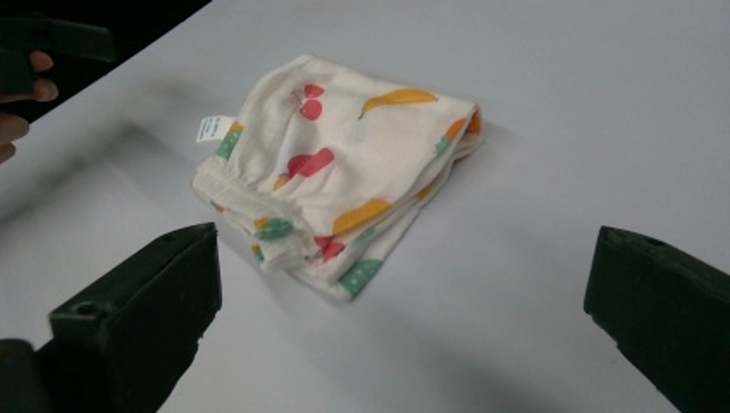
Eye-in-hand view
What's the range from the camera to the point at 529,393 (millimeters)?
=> 131
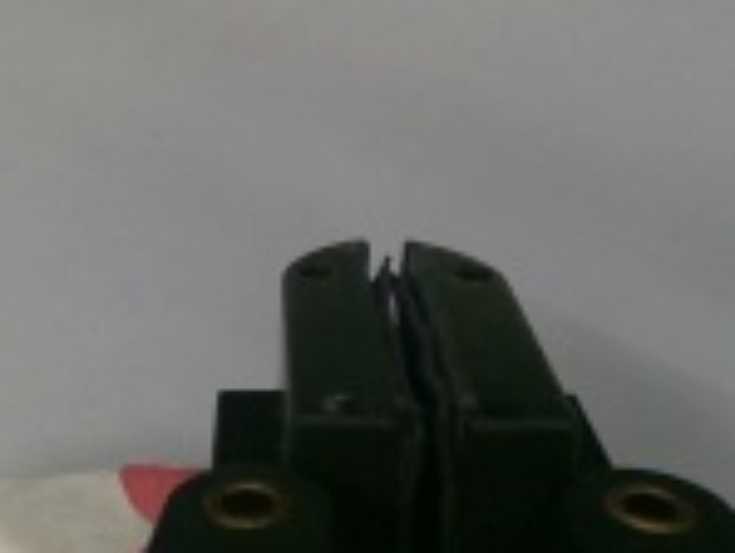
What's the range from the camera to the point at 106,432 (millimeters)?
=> 152
